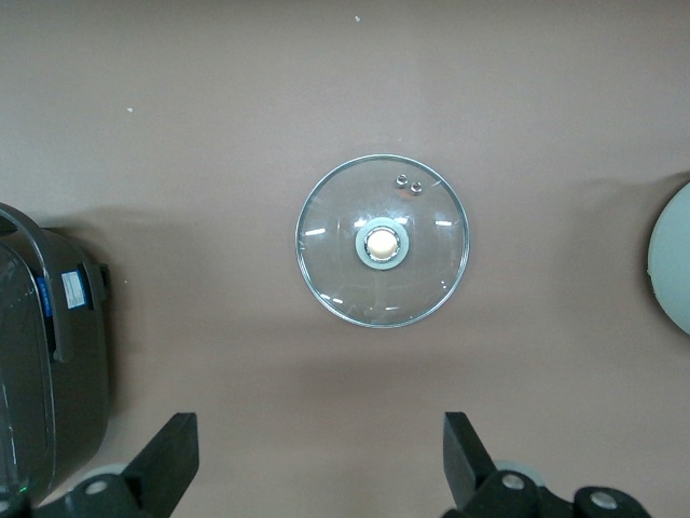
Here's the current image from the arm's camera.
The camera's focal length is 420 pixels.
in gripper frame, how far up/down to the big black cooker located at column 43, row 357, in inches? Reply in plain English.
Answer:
The gripper's vertical error to the big black cooker located at column 43, row 357, expressed in its own frame, is 2.7 in down.
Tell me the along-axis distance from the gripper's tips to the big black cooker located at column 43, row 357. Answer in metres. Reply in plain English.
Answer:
The forward distance from the fingertips along the approach axis to the big black cooker located at column 43, row 357 is 0.291 m.
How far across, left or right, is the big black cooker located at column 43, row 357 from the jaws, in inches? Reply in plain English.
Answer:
Relative to the jaws, the side-to-side position of the big black cooker located at column 43, row 357 is 13.0 in left.
